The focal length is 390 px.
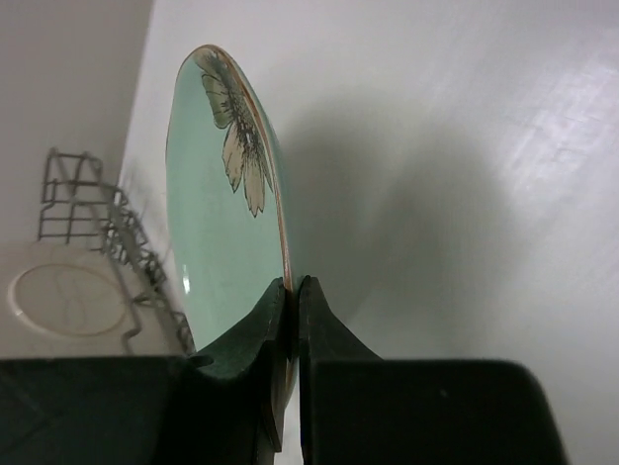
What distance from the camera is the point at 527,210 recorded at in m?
0.17

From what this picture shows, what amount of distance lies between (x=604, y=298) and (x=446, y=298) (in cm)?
6.3

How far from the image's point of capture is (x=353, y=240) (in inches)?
9.20

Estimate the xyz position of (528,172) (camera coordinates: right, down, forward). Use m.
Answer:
(0.092, -0.025, 0.164)

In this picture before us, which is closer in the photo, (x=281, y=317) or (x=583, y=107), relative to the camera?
(x=281, y=317)

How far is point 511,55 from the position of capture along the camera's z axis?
166mm

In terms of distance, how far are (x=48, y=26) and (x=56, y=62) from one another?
0.04 meters

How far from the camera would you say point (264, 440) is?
62 mm

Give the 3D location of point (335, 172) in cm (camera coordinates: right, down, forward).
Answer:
(1.6, -3.7, 24.2)

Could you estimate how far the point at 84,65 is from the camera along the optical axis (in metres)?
0.49

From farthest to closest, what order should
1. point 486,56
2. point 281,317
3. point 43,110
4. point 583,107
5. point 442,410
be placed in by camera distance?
point 43,110
point 486,56
point 583,107
point 281,317
point 442,410

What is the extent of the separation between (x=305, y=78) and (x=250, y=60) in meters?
0.07

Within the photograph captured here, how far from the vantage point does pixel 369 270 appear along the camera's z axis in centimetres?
22.5

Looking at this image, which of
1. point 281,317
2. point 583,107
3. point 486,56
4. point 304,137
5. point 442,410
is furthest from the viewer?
point 304,137

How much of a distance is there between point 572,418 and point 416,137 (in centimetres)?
14.1

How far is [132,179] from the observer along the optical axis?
0.53 m

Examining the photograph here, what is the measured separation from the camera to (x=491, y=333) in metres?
0.17

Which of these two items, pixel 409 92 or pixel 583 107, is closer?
pixel 583 107

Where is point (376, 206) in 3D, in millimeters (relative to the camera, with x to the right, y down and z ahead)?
(37, -15, 220)

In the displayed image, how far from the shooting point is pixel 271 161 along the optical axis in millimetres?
144

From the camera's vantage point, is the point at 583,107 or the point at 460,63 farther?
the point at 460,63
